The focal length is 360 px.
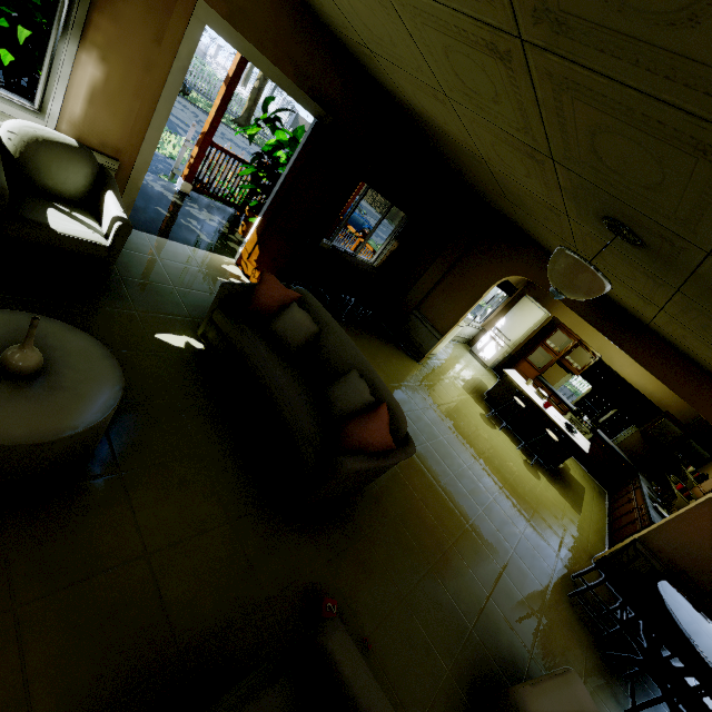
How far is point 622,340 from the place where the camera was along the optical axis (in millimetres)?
5066

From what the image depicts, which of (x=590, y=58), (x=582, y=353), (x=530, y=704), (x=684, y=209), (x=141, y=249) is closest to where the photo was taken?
(x=590, y=58)

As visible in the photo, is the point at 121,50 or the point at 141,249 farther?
the point at 141,249

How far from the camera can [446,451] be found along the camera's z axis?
4848 millimetres

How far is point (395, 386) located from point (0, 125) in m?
4.71

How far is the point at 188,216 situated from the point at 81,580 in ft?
16.1

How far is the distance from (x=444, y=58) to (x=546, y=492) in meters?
6.31

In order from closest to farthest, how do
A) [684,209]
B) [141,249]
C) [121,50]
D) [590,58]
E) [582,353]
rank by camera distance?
1. [590,58]
2. [684,209]
3. [121,50]
4. [141,249]
5. [582,353]

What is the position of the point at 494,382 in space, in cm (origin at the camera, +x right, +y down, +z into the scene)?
(380, 72, 976)

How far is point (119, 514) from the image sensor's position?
1893mm

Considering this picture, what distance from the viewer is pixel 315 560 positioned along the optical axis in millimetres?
2412

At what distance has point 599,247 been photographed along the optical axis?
319 cm

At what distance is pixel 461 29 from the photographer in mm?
1693

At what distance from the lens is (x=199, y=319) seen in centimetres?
357

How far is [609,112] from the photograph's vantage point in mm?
1419

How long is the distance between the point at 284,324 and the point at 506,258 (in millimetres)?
4481

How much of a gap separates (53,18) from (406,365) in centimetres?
563

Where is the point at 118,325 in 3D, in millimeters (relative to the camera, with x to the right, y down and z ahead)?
(-1905, -245, 2855)

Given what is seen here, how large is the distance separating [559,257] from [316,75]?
130 inches

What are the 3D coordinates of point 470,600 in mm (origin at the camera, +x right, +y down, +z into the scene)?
(975, 2087, 3043)

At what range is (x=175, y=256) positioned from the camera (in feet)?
13.7

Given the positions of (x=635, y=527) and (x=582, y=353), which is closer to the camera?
(x=635, y=527)
